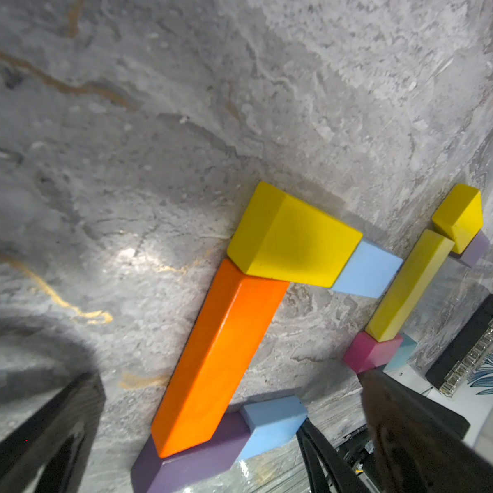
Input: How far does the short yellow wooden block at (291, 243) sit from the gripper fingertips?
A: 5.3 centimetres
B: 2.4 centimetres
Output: A: 5.3 centimetres
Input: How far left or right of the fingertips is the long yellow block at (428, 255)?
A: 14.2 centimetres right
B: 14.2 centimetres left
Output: A: 14.2 centimetres right
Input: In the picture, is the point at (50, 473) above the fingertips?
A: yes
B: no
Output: B: no
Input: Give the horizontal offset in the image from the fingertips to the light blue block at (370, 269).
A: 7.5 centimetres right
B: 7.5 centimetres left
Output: A: 7.5 centimetres right
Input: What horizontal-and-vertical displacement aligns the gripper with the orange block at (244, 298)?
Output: 0.5 centimetres right, 2.0 centimetres up
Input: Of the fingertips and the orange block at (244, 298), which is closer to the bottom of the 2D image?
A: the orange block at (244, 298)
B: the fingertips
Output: B: the fingertips
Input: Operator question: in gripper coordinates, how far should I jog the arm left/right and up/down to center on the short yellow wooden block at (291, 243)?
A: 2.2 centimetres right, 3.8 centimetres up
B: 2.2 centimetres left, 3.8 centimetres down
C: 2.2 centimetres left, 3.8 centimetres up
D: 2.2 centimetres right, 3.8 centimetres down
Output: A: 2.2 centimetres right, 3.8 centimetres up
